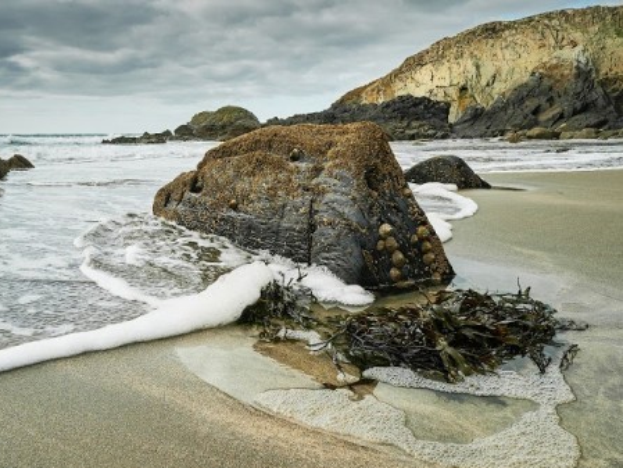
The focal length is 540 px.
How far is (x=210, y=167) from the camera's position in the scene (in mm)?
4980

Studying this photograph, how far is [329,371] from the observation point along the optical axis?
227cm

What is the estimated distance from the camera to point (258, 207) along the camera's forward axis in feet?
14.1

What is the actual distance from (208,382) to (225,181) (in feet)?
9.27

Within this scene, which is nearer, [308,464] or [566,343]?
[308,464]

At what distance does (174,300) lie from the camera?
3103 millimetres

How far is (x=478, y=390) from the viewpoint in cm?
212

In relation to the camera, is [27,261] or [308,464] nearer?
[308,464]

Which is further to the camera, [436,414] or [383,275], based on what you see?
[383,275]

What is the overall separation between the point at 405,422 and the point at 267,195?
2645 millimetres

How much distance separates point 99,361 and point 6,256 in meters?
2.33

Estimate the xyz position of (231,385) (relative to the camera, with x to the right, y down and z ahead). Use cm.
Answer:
(-32, 59, 209)

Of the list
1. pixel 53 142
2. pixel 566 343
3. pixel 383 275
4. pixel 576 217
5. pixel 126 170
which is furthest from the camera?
pixel 53 142

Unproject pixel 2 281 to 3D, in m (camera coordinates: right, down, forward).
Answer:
(-2.04, 0.31, 3.42)

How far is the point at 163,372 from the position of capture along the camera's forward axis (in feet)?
7.20

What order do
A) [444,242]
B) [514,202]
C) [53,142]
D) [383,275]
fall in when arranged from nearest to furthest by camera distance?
1. [383,275]
2. [444,242]
3. [514,202]
4. [53,142]

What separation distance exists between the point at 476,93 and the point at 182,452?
6730 centimetres

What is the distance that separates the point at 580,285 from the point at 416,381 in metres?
1.90

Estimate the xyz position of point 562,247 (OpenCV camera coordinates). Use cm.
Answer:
(209, 12, 467)

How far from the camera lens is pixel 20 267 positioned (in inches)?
147

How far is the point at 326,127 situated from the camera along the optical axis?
4615 millimetres

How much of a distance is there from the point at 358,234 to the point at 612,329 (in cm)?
153

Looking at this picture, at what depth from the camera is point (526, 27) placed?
62.7 metres
